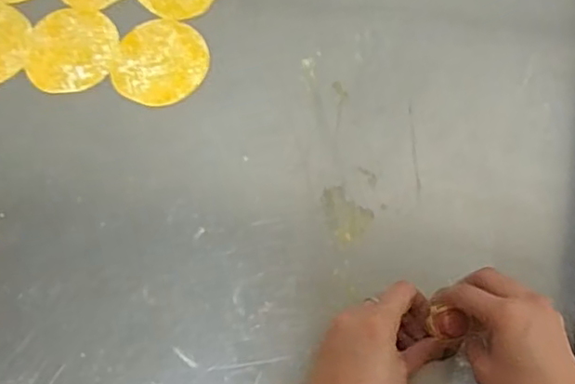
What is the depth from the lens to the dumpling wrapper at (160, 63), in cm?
55.0
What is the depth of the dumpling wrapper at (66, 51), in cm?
55.5
